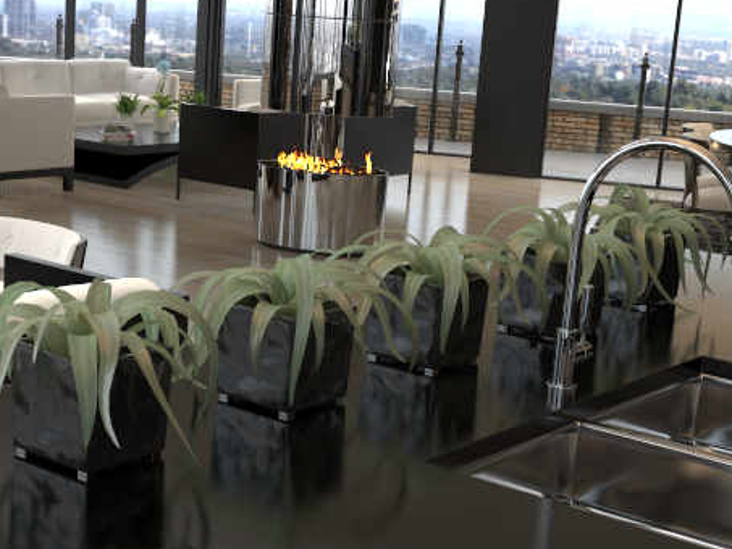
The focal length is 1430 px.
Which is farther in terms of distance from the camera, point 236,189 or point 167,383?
point 236,189

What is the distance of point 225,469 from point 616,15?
40.1ft

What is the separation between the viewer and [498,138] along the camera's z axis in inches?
545

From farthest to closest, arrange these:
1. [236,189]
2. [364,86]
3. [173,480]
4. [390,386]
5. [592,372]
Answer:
[236,189] → [364,86] → [592,372] → [390,386] → [173,480]

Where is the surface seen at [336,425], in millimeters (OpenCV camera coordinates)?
(-42, 215, 2025)

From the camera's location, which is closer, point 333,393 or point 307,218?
point 333,393

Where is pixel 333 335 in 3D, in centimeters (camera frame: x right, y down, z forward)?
(-5, 9, 209)

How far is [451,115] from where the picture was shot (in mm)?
15219

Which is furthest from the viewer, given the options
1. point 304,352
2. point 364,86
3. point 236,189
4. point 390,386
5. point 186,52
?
point 186,52

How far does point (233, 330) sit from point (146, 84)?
12264 mm

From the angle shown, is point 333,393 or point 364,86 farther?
point 364,86

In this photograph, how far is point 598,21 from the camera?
13534 millimetres

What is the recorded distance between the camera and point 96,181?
1160 cm

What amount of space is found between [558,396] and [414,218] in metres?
8.67

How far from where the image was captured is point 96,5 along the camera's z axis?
46.9 feet

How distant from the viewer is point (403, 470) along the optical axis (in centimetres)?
185

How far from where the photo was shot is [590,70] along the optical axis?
13626mm

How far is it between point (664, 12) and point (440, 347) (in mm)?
11605

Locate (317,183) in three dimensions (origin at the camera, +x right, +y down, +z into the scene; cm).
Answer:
(-31, -57, 903)

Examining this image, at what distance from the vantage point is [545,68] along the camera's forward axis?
13618 mm

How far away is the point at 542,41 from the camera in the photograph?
13.6 meters

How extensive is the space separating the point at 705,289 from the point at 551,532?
165cm

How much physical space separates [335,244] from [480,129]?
16.7 feet
